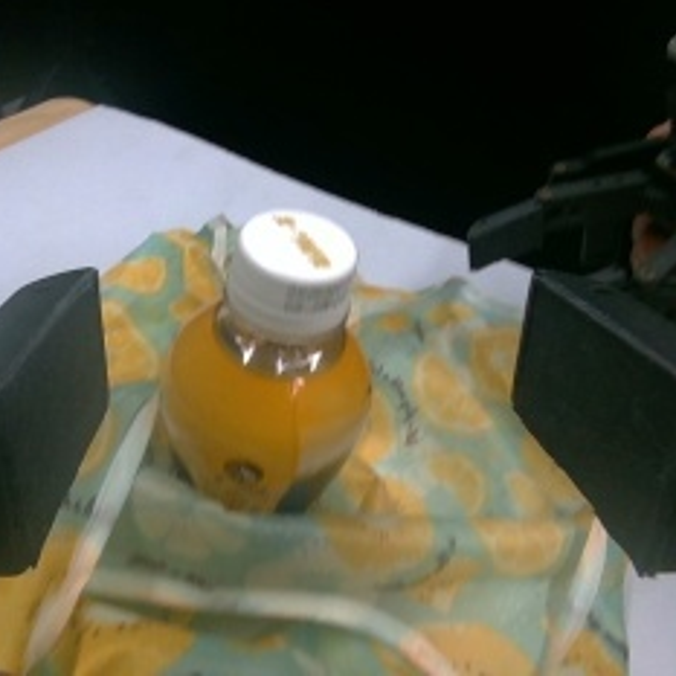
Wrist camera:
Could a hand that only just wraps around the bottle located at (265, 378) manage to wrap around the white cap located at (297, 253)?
yes

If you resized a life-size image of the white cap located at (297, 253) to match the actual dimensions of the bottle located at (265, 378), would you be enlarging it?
yes

